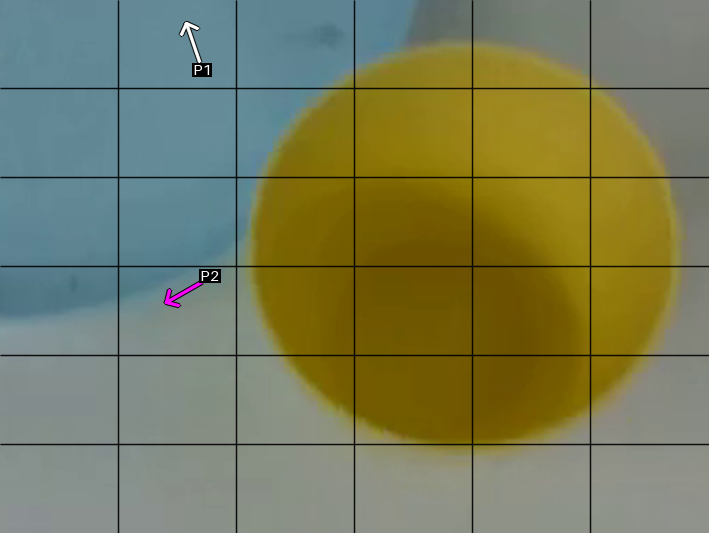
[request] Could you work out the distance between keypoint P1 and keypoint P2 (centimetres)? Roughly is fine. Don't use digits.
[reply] Seven centimetres.
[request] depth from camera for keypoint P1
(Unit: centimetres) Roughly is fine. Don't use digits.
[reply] Forty centimetres.
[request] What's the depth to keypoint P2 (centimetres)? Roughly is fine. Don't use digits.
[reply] Thirty-nine centimetres.
